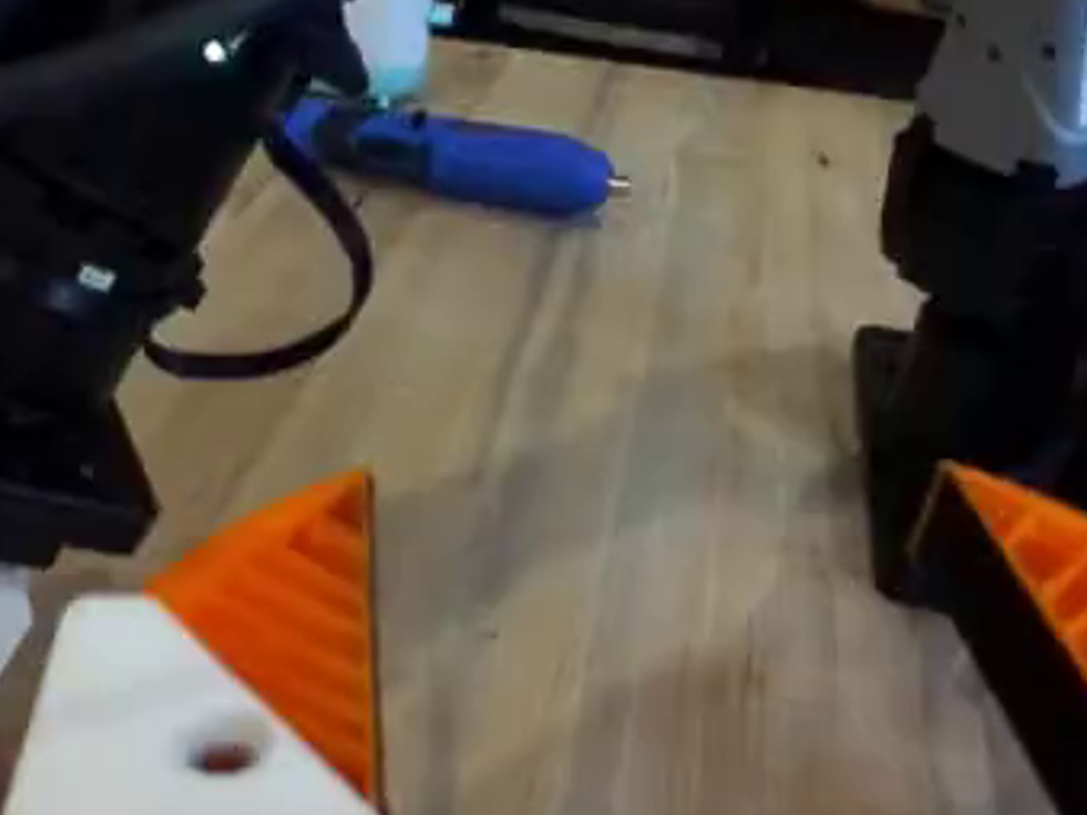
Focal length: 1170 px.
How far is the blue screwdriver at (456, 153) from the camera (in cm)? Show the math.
Physical span ≈ 4.6 cm
Opposite edges: (448, 198), (463, 119)
Span in the image = √((463 - 448)² + (198 - 119)²) = 80 px
Depth = focal length × physical span / span in the image = 1170 × 4.6 / 80 = 67.3 cm
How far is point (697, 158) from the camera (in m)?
0.768
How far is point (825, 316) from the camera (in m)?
0.605
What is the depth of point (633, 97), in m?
0.861
